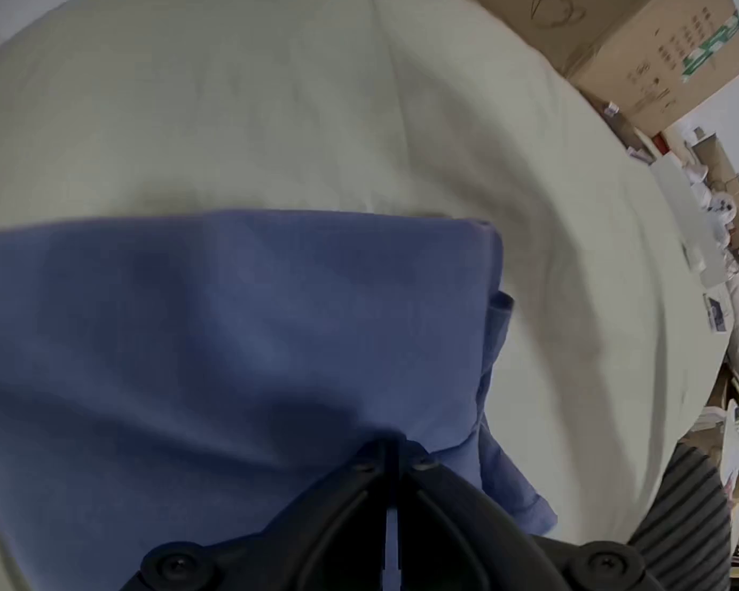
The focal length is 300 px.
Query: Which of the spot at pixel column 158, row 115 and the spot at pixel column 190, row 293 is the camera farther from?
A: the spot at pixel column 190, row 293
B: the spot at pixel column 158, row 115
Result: B
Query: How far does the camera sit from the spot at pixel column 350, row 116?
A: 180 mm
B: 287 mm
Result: A
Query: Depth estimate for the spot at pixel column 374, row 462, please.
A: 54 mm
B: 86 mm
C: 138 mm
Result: B
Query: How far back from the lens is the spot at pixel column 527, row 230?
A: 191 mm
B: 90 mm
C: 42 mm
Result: A
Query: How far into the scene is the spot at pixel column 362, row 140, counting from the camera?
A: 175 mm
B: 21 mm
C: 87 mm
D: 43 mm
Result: A
